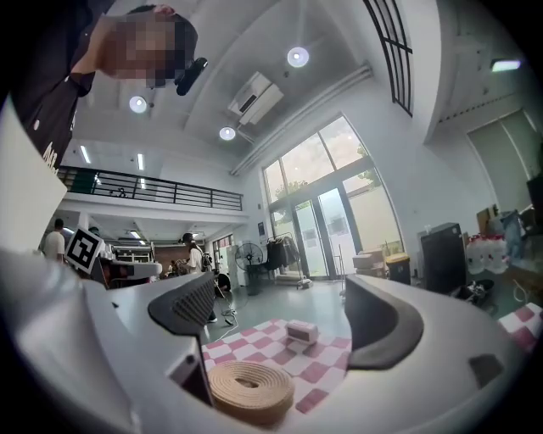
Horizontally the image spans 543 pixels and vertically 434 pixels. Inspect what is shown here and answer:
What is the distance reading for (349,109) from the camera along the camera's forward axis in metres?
2.561

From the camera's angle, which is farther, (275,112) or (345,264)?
(275,112)

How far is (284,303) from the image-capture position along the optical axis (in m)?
2.213

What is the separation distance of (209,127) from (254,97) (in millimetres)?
2676

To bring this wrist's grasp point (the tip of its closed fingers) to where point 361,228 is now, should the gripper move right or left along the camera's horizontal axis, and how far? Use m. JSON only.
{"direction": "right", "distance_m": 1.959}

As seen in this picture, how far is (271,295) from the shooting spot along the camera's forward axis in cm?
286.8

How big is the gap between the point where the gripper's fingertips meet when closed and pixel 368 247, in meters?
3.200

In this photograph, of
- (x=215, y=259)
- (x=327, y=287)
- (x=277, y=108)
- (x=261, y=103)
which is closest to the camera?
(x=327, y=287)

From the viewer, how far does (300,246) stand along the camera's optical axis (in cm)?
366.0

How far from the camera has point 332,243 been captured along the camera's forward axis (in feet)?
9.950

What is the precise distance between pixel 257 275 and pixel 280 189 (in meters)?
3.196

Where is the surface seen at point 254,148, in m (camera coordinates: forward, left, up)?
(4.367, 0.767, 2.391)

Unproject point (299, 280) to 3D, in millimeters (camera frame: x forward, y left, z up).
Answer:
(3284, -676, -1869)

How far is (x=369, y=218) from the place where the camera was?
2.476 meters

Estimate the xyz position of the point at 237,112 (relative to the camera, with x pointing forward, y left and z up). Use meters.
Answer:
(3.190, 1.176, 3.088)

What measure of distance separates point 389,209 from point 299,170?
8.970 ft

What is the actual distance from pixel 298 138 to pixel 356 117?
6.210 feet

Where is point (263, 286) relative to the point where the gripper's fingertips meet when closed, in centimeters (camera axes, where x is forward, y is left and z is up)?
(375.5, 39.9, -235.6)

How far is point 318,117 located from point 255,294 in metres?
5.401

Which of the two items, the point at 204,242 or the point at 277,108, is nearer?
the point at 277,108

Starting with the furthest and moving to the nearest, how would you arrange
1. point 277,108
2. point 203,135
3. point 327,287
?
1. point 203,135
2. point 277,108
3. point 327,287

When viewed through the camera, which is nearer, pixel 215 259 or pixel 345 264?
pixel 345 264

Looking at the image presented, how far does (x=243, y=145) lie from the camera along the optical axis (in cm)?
520.6

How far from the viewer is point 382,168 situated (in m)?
2.132

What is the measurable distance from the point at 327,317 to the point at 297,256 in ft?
6.795

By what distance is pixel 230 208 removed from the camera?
16.186 feet

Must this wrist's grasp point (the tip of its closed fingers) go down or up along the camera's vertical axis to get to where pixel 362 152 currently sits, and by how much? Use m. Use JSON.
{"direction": "up", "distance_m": 1.553}
